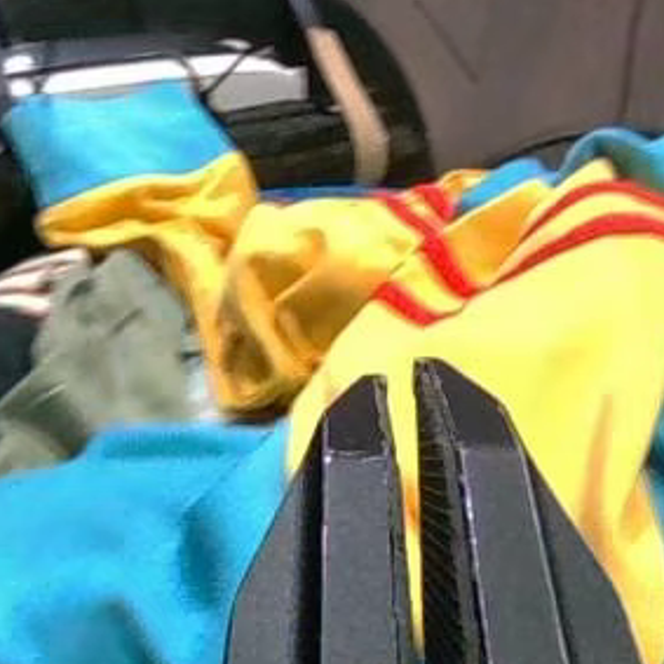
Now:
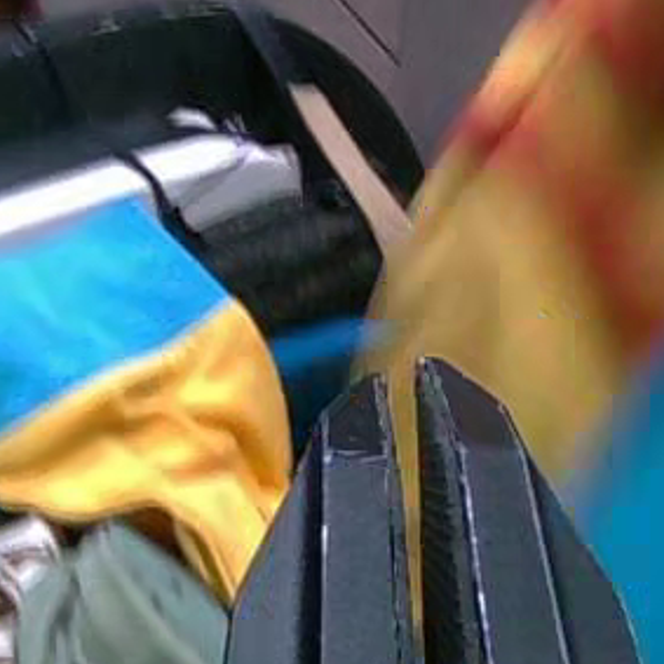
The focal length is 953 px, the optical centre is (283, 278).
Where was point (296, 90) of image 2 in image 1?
[316, 31]
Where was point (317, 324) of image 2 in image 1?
[301, 188]
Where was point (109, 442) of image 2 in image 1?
[133, 223]
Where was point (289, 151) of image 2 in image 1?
[303, 71]
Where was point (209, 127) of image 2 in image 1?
[244, 49]
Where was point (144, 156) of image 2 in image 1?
[190, 58]
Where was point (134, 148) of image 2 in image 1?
[184, 53]
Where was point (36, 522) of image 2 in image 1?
[77, 249]
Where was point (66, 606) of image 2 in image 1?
[83, 283]
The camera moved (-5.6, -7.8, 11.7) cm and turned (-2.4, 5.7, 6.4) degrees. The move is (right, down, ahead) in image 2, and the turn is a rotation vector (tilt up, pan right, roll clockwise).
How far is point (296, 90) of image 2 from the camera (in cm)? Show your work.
In image 1: (316, 31)
Lens distortion: small
Corrected for the turn = (316, 31) rotated by (2.4, -5.7, -6.4) degrees = (191, -10)
Disparity in x = 191 - 296 = -105 px
Pixels from centre = 191 - 283 = -92 px
Depth = (focal length * move right - pixels from centre * move ahead) / disparity = (953 * (-5.6) - (-92) * 11.7) / (-105) = (-5336.8 - (-1076.4)) / (-105) = -4260.4 / (-105) = 40.6 cm
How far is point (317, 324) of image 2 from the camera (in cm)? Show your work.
In image 1: (301, 188)
Lens distortion: small
Corrected for the turn = (301, 188) rotated by (2.4, -5.7, -6.4) degrees = (194, 151)
Disparity in y = 151 - 324 = -173 px
Pixels from centre = 151 - 278 = -127 px
Depth = (focal length * move down - pixels from centre * move ahead) / disparity = (953 * (-7.8) - (-127) * 11.7) / (-173) = (-7433.4 - (-1485.9)) / (-173) = -5947.5 / (-173) = 34.4 cm
